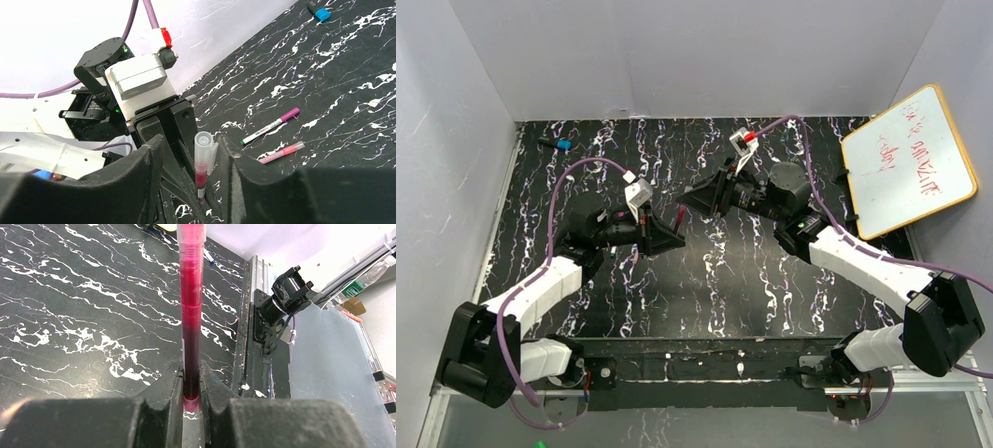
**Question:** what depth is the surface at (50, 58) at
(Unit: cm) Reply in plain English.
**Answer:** 58.8 cm from the camera.

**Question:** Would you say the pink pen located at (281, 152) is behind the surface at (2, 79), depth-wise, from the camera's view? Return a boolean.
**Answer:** False

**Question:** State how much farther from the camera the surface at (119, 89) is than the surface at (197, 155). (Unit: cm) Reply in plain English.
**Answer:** Just about 2.9 cm.

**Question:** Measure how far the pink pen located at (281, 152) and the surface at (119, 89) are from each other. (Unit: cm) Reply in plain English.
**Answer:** approx 34.1 cm

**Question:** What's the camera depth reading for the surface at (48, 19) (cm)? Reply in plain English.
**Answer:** Looks like 53.8 cm.

